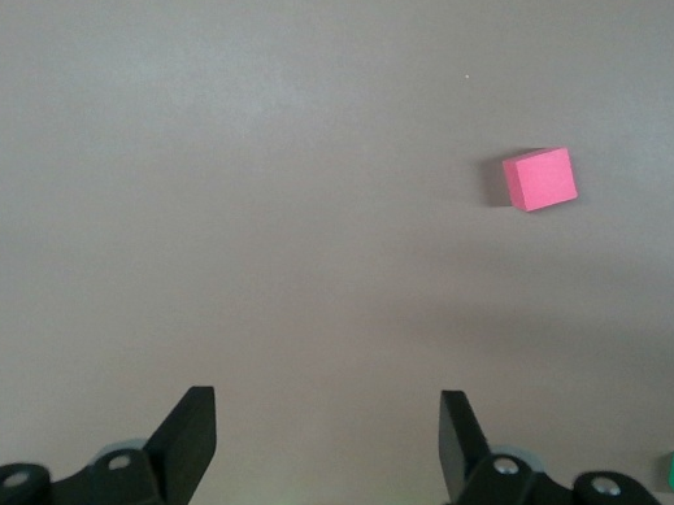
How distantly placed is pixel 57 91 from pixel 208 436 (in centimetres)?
62.8

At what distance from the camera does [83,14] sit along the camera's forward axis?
619mm

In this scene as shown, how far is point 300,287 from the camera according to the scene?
26.11 inches

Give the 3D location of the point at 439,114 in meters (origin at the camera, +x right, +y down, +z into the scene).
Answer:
(0.126, -0.169, 0.608)

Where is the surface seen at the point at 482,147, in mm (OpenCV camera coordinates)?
(180, -130, 611)

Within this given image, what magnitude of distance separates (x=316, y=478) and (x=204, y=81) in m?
0.554

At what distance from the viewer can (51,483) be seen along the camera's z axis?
0.112 meters

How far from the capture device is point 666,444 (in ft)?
2.186

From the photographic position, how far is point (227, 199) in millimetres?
649

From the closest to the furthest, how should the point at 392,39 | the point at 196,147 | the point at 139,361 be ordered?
the point at 392,39, the point at 196,147, the point at 139,361

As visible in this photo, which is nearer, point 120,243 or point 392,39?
point 392,39

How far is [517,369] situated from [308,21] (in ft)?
1.698

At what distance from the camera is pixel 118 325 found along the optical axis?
27.29 inches

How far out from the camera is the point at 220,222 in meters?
0.655

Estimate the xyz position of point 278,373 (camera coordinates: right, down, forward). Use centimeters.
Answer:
(-7.8, 16.3, 68.8)

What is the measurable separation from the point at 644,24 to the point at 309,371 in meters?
0.601

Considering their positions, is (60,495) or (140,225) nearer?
(60,495)

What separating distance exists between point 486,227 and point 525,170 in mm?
98

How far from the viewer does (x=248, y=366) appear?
0.690 meters

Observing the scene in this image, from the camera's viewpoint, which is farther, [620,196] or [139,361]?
[139,361]

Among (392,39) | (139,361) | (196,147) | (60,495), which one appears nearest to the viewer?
(60,495)

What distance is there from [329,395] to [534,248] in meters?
0.334

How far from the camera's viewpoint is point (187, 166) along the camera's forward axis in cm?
64.5
